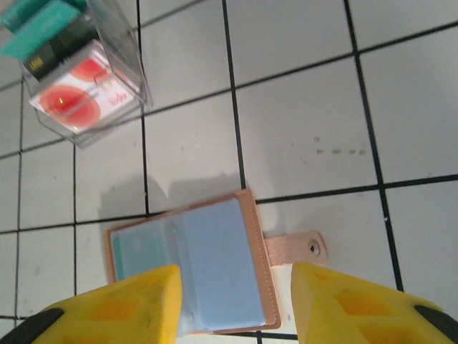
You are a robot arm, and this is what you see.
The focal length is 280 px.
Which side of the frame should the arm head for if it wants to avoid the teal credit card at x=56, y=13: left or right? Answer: right
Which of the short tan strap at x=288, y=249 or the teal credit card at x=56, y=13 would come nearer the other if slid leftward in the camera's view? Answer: the short tan strap
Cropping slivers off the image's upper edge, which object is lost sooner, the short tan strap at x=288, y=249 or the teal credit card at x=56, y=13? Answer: the teal credit card
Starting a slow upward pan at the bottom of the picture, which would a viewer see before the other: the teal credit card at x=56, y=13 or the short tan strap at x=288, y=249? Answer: the short tan strap
